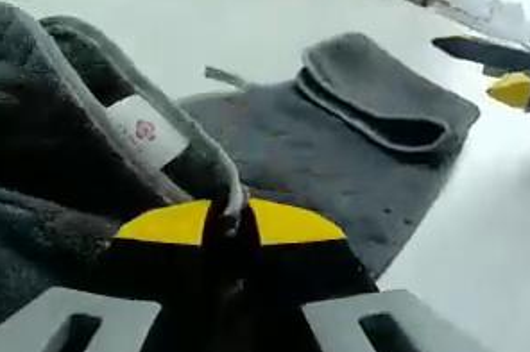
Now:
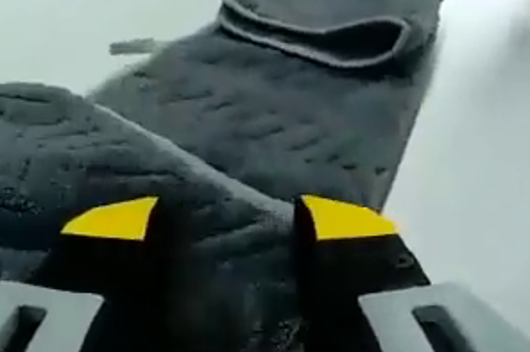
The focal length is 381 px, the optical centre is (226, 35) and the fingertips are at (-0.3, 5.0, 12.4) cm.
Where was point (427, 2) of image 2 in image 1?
[466, 117]
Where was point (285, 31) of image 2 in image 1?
[349, 106]
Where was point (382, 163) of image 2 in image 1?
[409, 218]
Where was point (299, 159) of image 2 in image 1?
[344, 202]
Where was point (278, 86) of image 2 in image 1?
[335, 146]
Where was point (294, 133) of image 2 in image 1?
[341, 183]
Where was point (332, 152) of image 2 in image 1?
[369, 204]
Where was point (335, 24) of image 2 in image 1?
[390, 113]
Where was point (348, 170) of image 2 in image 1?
[383, 213]
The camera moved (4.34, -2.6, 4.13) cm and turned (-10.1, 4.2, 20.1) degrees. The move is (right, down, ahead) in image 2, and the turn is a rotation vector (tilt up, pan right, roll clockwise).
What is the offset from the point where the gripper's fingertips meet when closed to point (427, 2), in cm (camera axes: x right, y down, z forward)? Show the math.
Same point in image 1: (466, 117)
Lens distortion: too large to triangulate
Estimated depth ≈ 26.6 cm
Right of the camera ≈ 15.6 cm
Down from the camera ≈ -2.6 cm
From the fingertips = (right, down, depth) - fingertips = (15.6, -2.6, 26.6) - (-0.3, 5.0, 12.4) = (15.9, -7.6, 14.2) cm
Between the fingers? no
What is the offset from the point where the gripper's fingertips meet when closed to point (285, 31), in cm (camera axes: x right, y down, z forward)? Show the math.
Same point in image 1: (349, 106)
Lens distortion: too large to triangulate
Estimated depth ≈ 24.9 cm
Right of the camera = (x - centre x) · depth / focal length = (285 - 226) · 24.9 / 381 = 3.9 cm
Down from the camera = (y - centre y) · depth / focal length = (31 - 35) · 24.9 / 381 = -0.3 cm
From the fingertips = (right, down, depth) - fingertips = (3.9, -0.3, 24.9) - (-0.3, 5.0, 12.4) = (4.2, -5.3, 12.5) cm
Between the fingers? no
